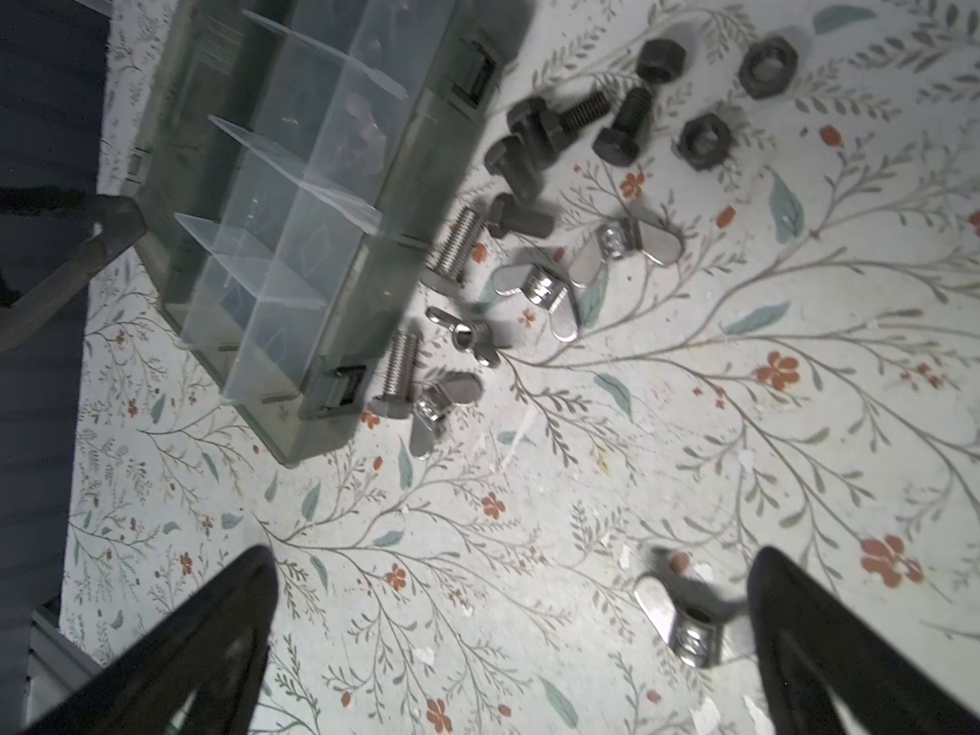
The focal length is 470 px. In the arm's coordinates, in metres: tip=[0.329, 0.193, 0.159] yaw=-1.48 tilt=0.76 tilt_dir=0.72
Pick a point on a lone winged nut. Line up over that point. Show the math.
Lone winged nut: pixel (684, 614)
Going straight down, the gripper lands at: (665, 449)
Error right in the image ≈ 0.008 m
Error up in the image ≈ -0.063 m
Image right, in the arm's axes = (cos(yaw), sin(yaw)) = (cos(-1.48), sin(-1.48)) = (0.091, -0.996)
Image up, in the arm's axes = (-sin(yaw), cos(yaw)) = (0.996, 0.091)
Move = error right × image right + error up × image up = 0.008 × (0.091, -0.996) + (-0.063) × (0.996, 0.091) = (-0.062, -0.014) m
Goal = tip + move = (0.329, 0.193) + (-0.062, -0.014) = (0.267, 0.179) m
Length of the move = √((-0.062)² + (-0.014)²) = 0.064 m
Lined up before the move (within 0.02 m)? 0.064 ≥ 0.02, so no
